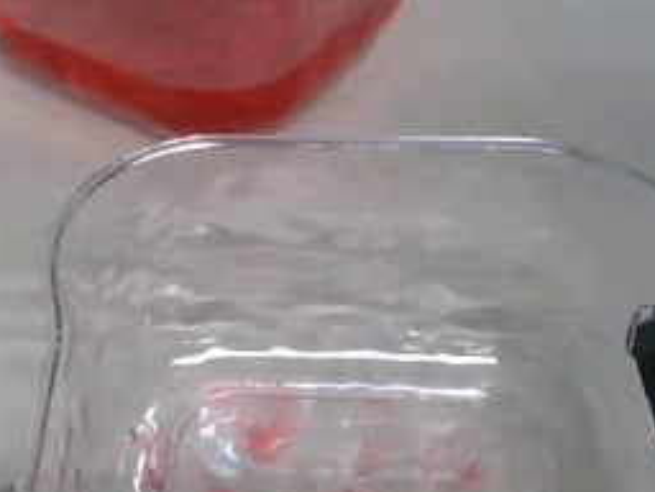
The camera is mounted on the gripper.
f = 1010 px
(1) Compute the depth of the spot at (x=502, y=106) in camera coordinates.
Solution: 0.379 m.
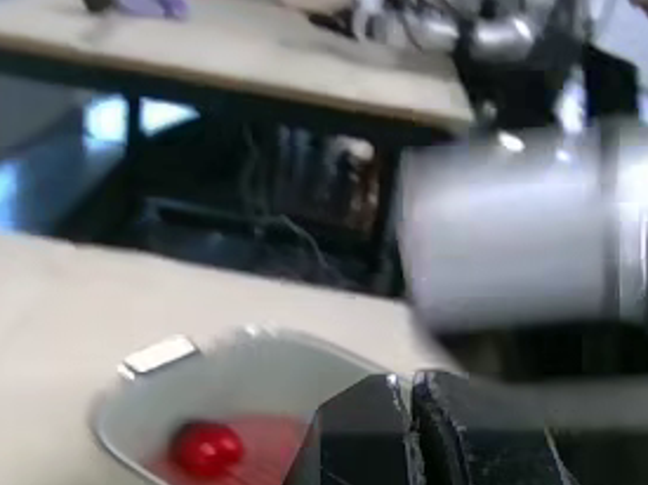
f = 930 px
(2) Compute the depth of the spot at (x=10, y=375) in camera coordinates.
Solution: 0.516 m.
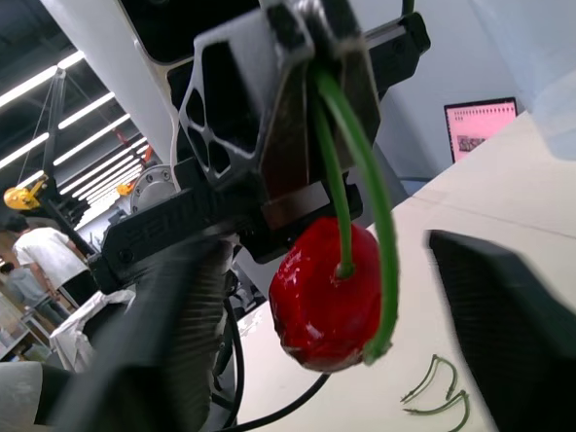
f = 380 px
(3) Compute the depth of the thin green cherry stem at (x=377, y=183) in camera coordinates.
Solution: 0.061 m.
